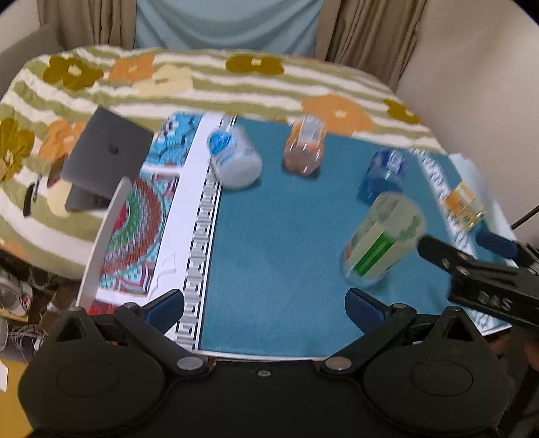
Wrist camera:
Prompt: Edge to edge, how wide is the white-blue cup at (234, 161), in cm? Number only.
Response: 6.0

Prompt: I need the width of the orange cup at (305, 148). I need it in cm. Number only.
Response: 5.4

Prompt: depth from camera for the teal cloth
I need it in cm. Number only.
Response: 31.2

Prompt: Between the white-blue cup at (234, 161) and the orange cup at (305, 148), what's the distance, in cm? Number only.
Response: 10.1

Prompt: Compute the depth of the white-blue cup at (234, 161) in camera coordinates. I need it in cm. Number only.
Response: 29.7

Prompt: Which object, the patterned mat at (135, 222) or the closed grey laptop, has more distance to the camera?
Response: closed grey laptop

